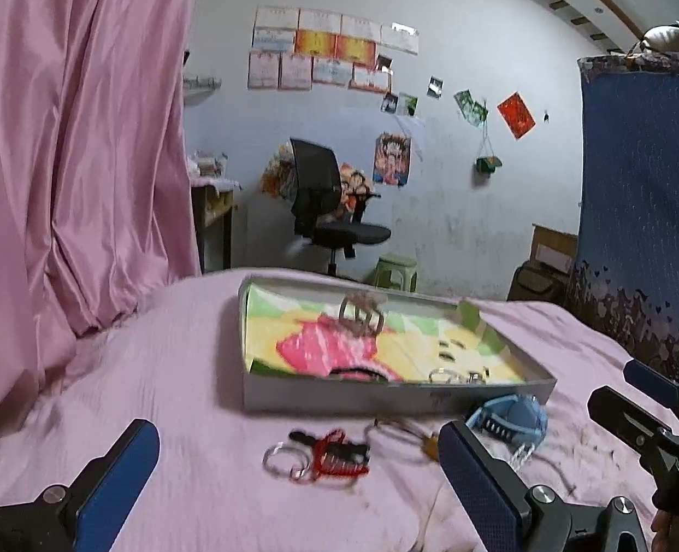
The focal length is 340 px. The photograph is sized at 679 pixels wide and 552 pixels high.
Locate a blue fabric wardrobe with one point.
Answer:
(653, 193)

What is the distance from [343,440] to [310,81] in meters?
2.282

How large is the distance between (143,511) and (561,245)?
1.930m

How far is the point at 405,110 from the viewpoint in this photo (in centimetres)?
215.9

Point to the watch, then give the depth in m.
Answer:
[512,417], 0.281 m

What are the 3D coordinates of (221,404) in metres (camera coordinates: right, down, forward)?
(-0.088, 0.095, 0.229)

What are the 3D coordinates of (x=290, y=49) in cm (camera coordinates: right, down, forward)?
(-27.1, -155.8, 189.3)

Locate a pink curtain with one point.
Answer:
(4,193)

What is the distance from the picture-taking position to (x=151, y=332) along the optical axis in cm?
32.3

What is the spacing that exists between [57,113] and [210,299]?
1.411 feet

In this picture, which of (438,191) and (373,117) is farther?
(438,191)

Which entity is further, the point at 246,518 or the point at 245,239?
the point at 245,239

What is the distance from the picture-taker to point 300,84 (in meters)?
1.978

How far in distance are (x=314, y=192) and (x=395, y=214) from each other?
83.6cm

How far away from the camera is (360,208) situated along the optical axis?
215.4 centimetres

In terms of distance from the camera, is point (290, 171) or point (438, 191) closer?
point (290, 171)

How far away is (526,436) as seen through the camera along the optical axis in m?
0.247

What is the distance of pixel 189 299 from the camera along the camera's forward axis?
1.431 feet

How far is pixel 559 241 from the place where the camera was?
1535 mm

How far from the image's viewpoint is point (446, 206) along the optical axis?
2.396 meters
